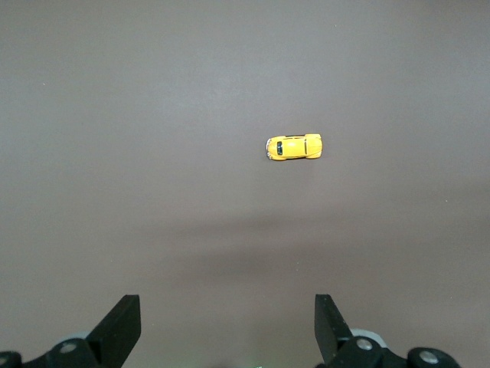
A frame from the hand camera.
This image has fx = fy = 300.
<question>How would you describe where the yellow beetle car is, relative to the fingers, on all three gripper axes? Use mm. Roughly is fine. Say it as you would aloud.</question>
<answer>Right seventy-nine millimetres, up one hundred two millimetres and forward four hundred fifteen millimetres.</answer>
